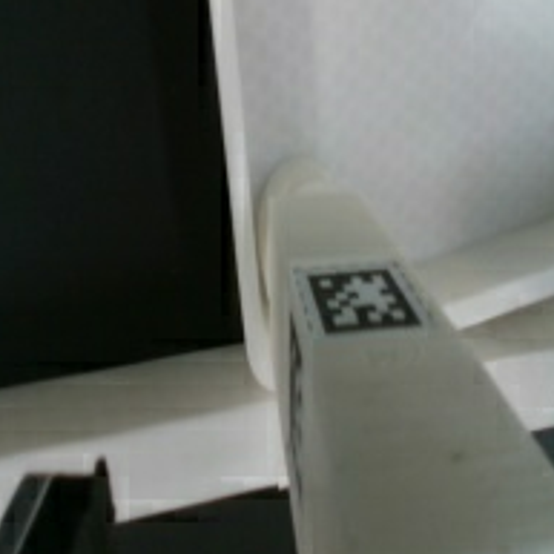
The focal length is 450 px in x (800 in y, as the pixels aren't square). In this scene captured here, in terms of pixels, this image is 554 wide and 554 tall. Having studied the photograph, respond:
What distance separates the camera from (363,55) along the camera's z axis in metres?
0.171

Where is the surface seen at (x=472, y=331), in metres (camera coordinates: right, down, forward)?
(0.076, 0.012, 0.179)

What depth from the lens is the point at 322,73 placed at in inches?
6.71

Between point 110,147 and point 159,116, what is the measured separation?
0.063ft

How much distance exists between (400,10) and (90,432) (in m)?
0.141

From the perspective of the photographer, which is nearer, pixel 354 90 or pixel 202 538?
pixel 354 90

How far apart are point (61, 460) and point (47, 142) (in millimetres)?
64

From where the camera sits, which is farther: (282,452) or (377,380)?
(282,452)

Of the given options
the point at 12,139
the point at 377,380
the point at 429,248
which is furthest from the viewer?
the point at 429,248

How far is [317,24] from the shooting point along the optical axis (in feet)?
0.547

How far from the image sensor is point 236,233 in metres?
0.154

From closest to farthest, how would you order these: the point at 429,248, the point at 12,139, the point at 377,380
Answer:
the point at 377,380 → the point at 12,139 → the point at 429,248

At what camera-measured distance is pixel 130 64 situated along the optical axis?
0.531 ft

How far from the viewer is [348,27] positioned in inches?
6.64

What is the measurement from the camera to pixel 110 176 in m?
0.169

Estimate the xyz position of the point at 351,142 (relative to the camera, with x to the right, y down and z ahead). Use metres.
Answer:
(0.029, -0.030, 0.177)

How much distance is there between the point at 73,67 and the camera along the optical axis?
15.9 centimetres

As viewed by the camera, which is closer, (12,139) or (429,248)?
(12,139)

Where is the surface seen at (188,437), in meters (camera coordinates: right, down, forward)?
(-0.031, 0.032, 0.160)

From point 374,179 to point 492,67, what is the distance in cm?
5.2

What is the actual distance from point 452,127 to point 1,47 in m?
0.167

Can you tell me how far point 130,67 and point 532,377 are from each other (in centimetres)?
16.5

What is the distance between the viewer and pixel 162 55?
0.163 m
